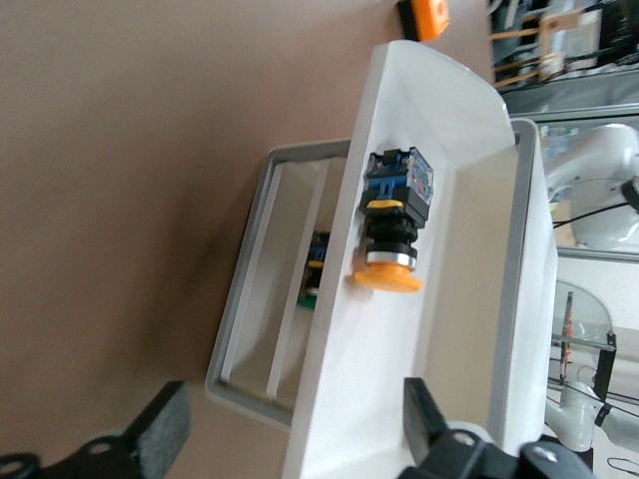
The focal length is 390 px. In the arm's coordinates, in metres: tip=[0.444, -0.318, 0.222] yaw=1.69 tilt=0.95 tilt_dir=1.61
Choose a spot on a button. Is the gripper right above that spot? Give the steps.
Button: at (394, 229)
Spot straight below the gripper: (67, 301)
Gap right in the image ≈ 0.085 m
Gap up in the image ≈ 0.059 m
Image right, in the arm's axes = (cos(yaw), sin(yaw)) = (cos(1.69), sin(1.69)) = (-0.119, 0.993)
Image up, in the arm's axes = (-sin(yaw), cos(yaw)) = (-0.993, -0.119)
Move = gap right * image right + gap up * image up = 0.085 * (-0.119, 0.993) + 0.059 * (-0.993, -0.119) = (-0.069, 0.077) m
Target = tip + move = (0.444, -0.318) + (-0.069, 0.077) = (0.375, -0.241) m
Length of the move = sqrt((-0.069)^2 + 0.077^2) = 0.103 m
Lined up (within 0.02 m)? 0.103 >= 0.02, so no
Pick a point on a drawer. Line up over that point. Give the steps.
Drawer: at (449, 300)
Spot straight below the gripper: (67, 301)
Gap right in the image ≈ 0.204 m
Gap up in the image ≈ -0.015 m
Image right, in the arm's axes = (cos(yaw), sin(yaw)) = (cos(1.69), sin(1.69)) = (-0.119, 0.993)
Image up, in the arm's axes = (-sin(yaw), cos(yaw)) = (-0.993, -0.119)
Move = gap right * image right + gap up * image up = 0.204 * (-0.119, 0.993) + (-0.015) * (-0.993, -0.119) = (-0.009, 0.204) m
Target = tip + move = (0.444, -0.318) + (-0.009, 0.204) = (0.435, -0.114) m
Length of the move = sqrt((-0.009)^2 + 0.204^2) = 0.204 m
Lined up to begin with (within 0.02 m)? 0.204 >= 0.02, so no
